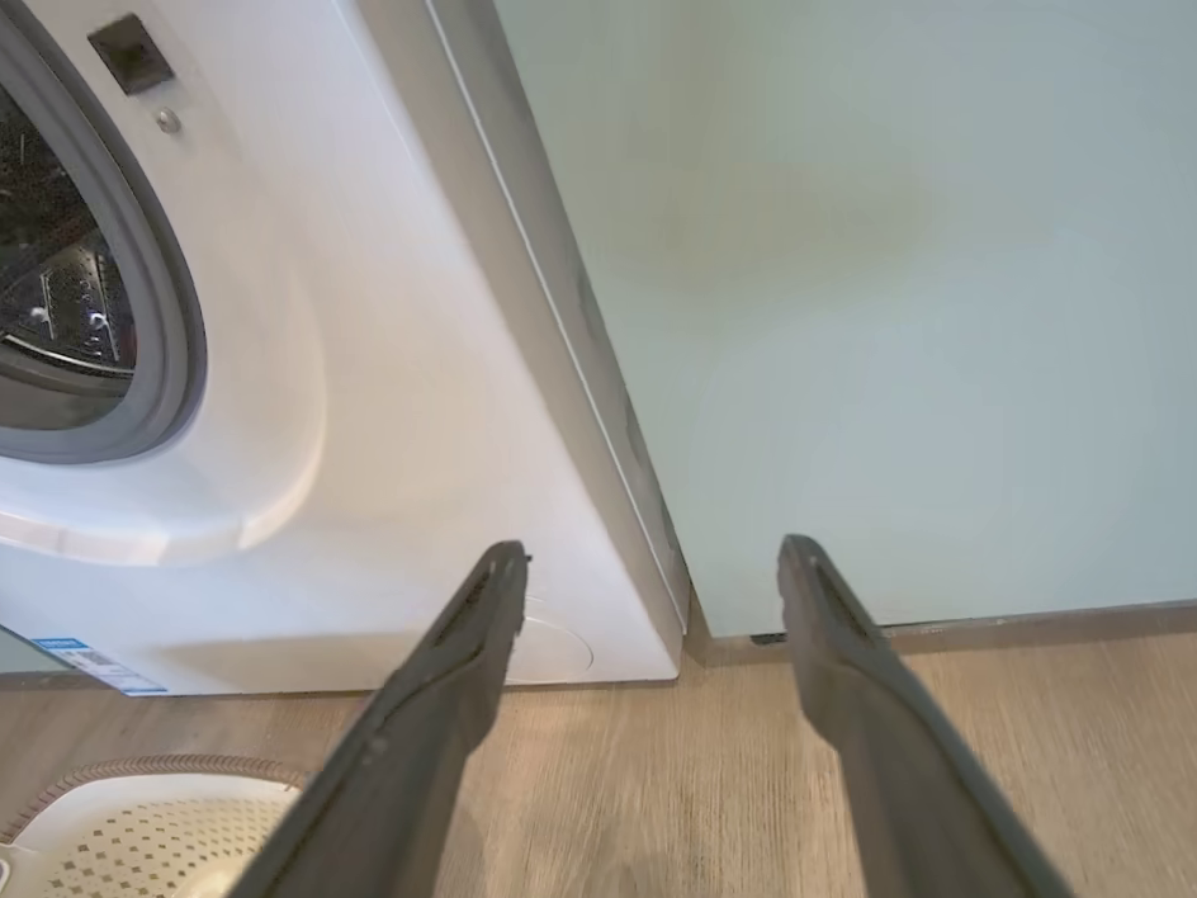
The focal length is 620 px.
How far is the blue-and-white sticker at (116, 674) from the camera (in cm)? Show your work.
Actual size ~ 12.1 cm
Edges: (44, 638), (157, 695)
Apparent size = sqrt((157 - 44)**2 + (695 - 638)**2) = 127 px
Distance from the camera = focal length * actual size / apparent size = 620 * 12.1 / 127 = 59.1 cm
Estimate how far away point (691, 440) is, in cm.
30.4
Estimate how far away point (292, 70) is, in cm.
18.9
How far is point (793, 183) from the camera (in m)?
0.21
